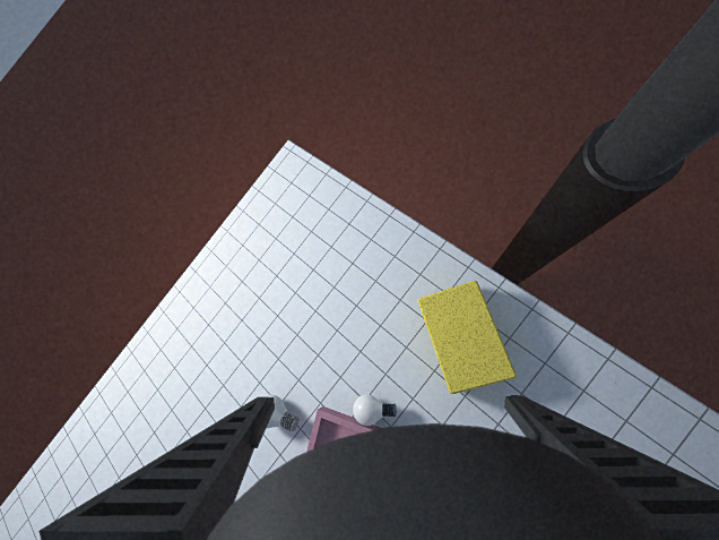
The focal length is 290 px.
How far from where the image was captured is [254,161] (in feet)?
5.378

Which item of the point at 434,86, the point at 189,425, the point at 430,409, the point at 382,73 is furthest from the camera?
the point at 382,73

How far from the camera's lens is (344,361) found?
35.9 cm

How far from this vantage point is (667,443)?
26.3cm

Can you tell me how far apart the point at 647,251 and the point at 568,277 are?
0.899 feet

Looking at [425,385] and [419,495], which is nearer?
[419,495]

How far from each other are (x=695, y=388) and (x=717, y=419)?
104.7cm

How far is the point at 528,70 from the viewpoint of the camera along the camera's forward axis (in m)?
1.320

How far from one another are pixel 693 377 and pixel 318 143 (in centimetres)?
177.3

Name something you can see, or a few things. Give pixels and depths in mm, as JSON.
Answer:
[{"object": "bulb", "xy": [372, 410], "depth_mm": 311}, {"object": "sponge", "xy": [466, 339], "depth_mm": 292}]

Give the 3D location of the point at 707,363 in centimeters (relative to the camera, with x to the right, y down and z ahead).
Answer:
(113.3, 30.7, 93.2)

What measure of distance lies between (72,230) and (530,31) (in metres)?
2.914

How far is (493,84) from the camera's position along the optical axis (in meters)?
1.351

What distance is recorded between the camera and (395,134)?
1434mm

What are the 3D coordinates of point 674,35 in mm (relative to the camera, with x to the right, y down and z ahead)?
(1297, -960, 1184)

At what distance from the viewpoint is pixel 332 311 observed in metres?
0.378

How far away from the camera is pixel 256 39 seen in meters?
1.865

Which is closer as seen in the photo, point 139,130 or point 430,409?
point 430,409
